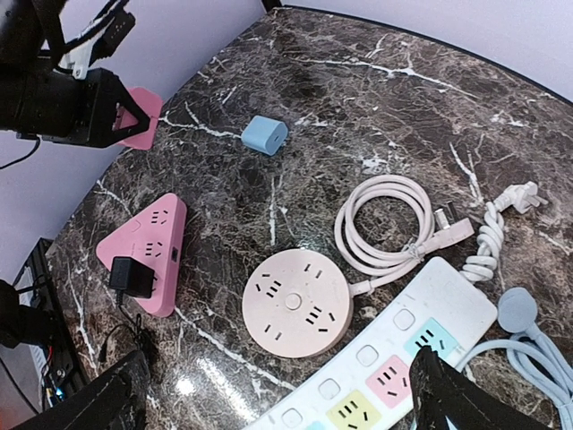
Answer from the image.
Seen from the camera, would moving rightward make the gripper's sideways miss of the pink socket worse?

yes

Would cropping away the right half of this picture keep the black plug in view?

yes

